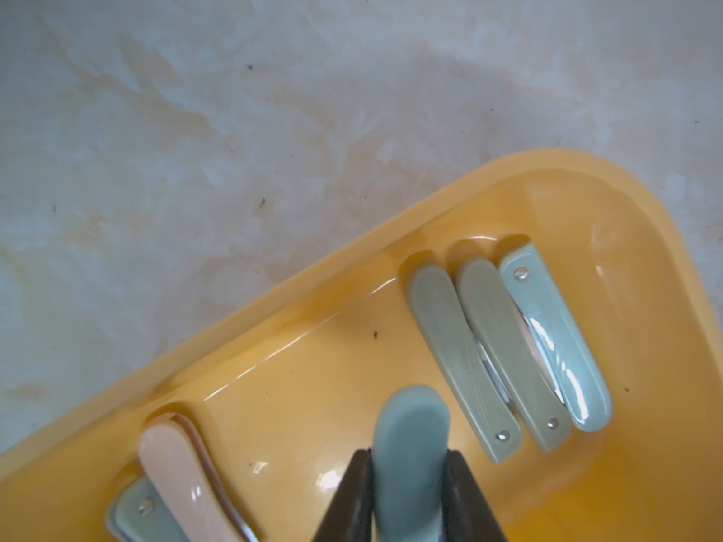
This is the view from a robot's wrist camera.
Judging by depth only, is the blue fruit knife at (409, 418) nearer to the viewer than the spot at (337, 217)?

Yes.

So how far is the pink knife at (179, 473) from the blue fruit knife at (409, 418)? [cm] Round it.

12

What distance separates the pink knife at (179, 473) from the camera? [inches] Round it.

5

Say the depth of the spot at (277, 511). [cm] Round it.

14

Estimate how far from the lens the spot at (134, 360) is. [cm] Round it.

15

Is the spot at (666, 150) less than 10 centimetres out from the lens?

No.

